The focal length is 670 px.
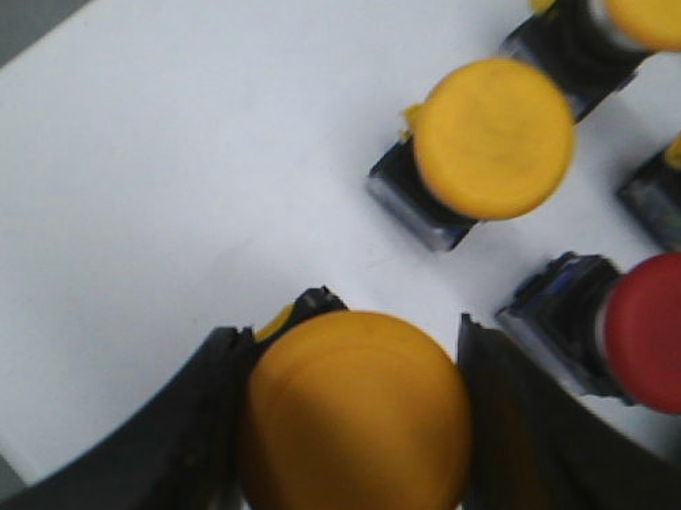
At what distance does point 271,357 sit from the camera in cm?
11.0

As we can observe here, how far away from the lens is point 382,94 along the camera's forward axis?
0.232 m

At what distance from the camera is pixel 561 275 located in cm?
20.5

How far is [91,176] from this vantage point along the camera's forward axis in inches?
8.66

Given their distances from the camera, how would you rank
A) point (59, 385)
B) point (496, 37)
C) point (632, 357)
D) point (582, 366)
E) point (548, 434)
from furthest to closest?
1. point (496, 37)
2. point (59, 385)
3. point (582, 366)
4. point (632, 357)
5. point (548, 434)

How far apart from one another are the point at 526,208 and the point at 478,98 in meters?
0.029

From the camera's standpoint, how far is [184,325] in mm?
221

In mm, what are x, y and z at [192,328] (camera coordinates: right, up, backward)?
(-48, -24, -221)

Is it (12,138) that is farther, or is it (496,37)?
(496,37)

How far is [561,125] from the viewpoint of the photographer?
0.158m

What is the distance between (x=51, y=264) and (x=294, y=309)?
0.363ft

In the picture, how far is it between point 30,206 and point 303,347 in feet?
0.482

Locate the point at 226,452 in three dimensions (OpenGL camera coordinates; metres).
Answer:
(-0.017, -0.029, -0.101)

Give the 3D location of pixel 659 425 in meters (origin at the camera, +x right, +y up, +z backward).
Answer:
(0.112, -0.059, -0.237)

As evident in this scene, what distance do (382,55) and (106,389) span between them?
0.145m

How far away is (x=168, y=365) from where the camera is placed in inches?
8.65

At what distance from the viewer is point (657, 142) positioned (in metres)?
0.242

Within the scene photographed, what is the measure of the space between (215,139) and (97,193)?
42 mm

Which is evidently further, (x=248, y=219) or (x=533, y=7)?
(x=248, y=219)

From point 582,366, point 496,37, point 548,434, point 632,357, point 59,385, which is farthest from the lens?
point 496,37

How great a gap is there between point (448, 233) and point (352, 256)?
0.036 metres

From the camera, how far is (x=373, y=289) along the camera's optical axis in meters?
0.228
